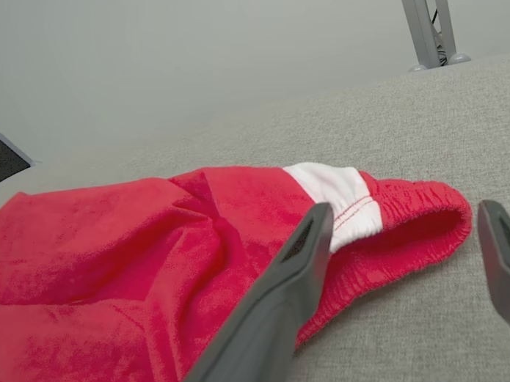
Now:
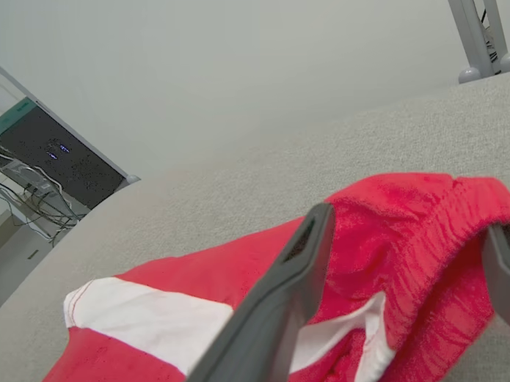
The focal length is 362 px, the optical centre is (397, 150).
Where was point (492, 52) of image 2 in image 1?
[441, 55]
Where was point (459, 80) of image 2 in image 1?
[408, 71]
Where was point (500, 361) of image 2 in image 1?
[445, 339]
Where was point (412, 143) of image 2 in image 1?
[357, 123]
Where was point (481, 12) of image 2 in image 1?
[433, 13]
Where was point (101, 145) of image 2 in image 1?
[1, 126]
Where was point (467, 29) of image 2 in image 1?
[418, 29]
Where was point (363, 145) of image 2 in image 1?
[304, 125]
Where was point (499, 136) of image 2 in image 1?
[448, 118]
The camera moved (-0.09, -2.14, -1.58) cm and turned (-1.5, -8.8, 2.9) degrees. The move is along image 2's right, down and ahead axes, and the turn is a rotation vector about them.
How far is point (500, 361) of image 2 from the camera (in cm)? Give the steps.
Same point in image 1: (445, 339)
Lens distortion: small
Without the rotation = (445, 339) rotated by (1.5, 8.8, -2.9) degrees = (512, 329)
Shift in y = 329 − 361 = -32 px
Pixels from centre = 329 − 150 = 179 px
Depth = (focal length × move down − pixels from centre × move ahead) ÷ shift = (362 × (-2.14) − 179 × (-1.58)) ÷ (-32) = (-774.68 − (-282.82)) ÷ (-32) = -491.86 ÷ (-32) = 15.4 cm
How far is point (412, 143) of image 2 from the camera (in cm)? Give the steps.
Same point in image 1: (357, 123)
Lens distortion: small
Without the rotation = (357, 123) rotated by (1.5, 8.8, -2.9) degrees = (411, 114)
Shift in y = 114 − 143 = -29 px
Pixels from centre = 114 − 150 = -36 px
Depth = (focal length × move down − pixels from centre × move ahead) ÷ shift = (362 × (-2.14) − (-36) × (-1.58)) ÷ (-29) = (-774.68 − 56.88) ÷ (-29) = -831.56 ÷ (-29) = 28.7 cm
